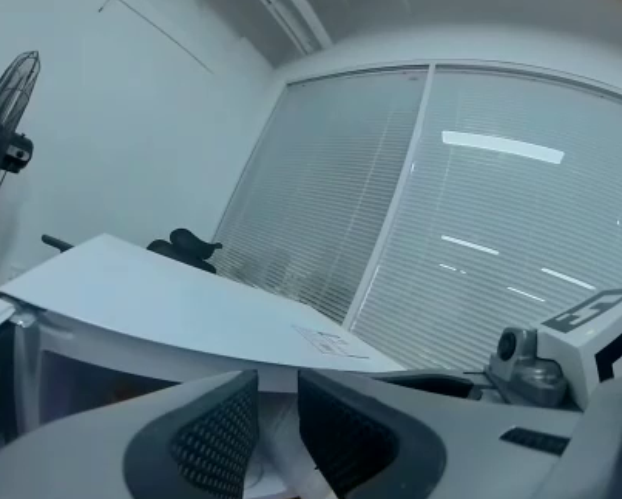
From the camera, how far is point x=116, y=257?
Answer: Roughly 21.1 centimeters.
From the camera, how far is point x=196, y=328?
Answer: Roughly 15.5 centimeters.
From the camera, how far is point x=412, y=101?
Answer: Roughly 107.9 centimeters.
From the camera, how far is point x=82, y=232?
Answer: Roughly 92.7 centimeters.
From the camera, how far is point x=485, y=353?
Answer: Roughly 67.5 centimeters.
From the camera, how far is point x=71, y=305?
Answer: Roughly 9.0 centimeters.
